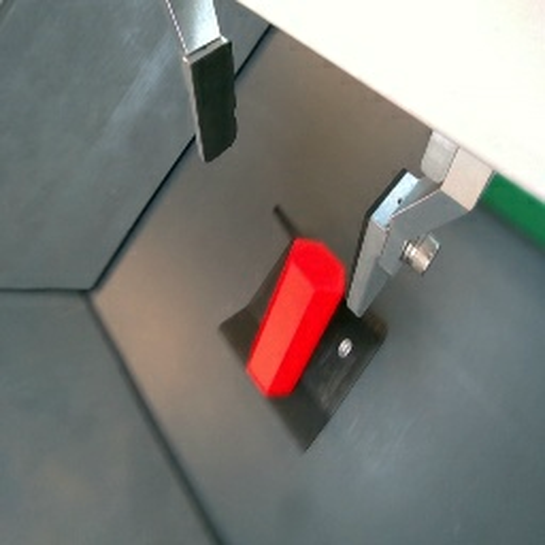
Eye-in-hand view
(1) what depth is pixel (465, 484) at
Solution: It's roughly 27.5 centimeters from the lens.
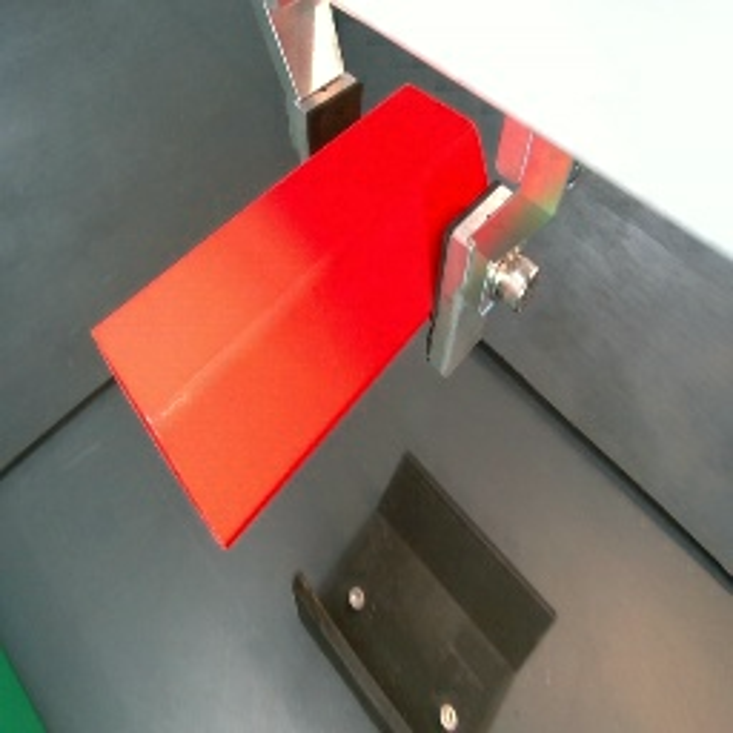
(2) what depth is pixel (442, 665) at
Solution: It's roughly 28.1 centimeters from the lens.
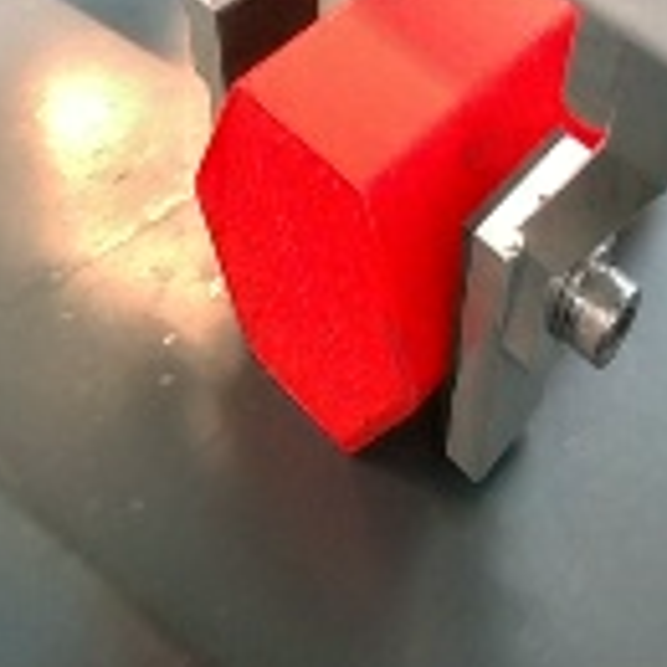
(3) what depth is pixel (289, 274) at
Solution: It's roughly 12.9 centimeters from the lens.
